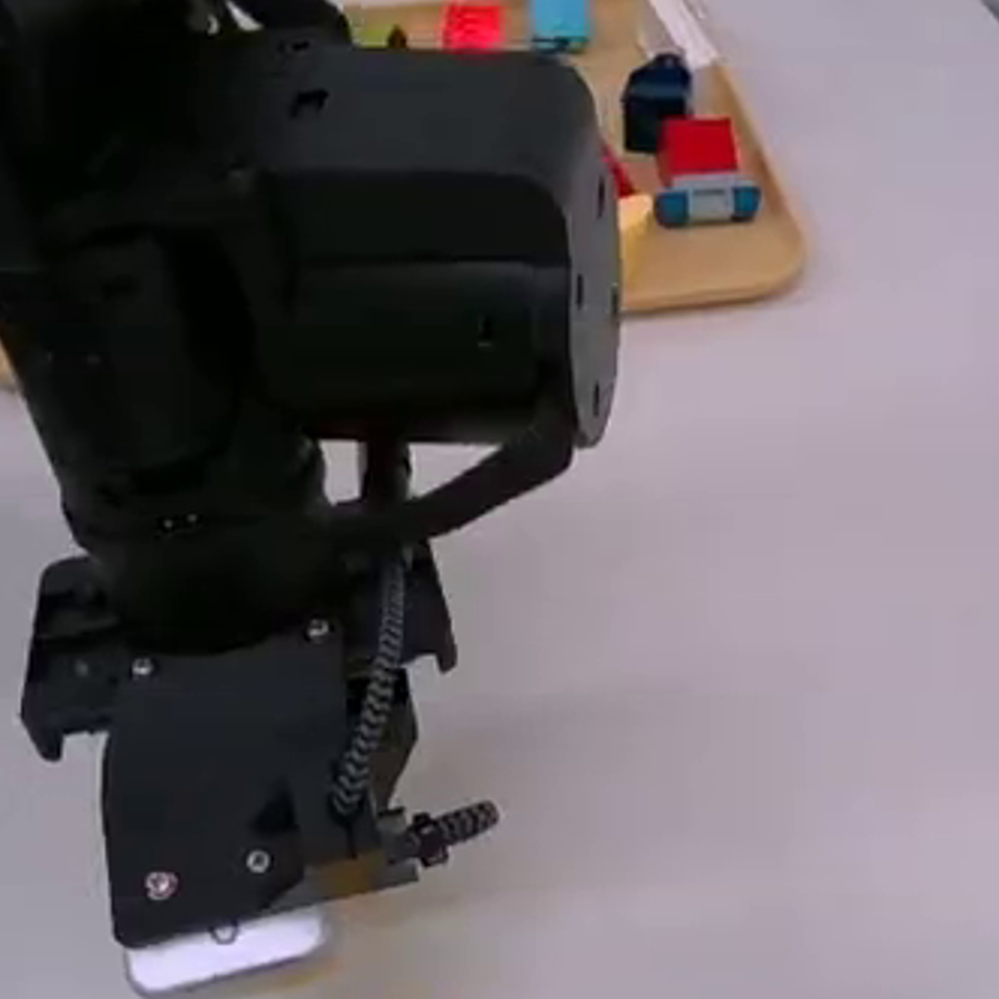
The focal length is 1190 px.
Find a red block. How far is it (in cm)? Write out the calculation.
Position in the image: (696, 145)
Edge pixels: (661, 153), (734, 139)
Apparent span = √((734 − 661)² + (153 − 139)²) = 74 px
Physical span ≈ 3.6 cm
Depth = focal length × physical span / apparent span = 1190 × 3.6 / 74 = 57.9 cm
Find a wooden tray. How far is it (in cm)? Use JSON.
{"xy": [690, 266], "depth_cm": 54.2}
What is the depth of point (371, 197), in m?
0.189
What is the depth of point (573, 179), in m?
0.195
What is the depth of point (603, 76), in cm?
63.2
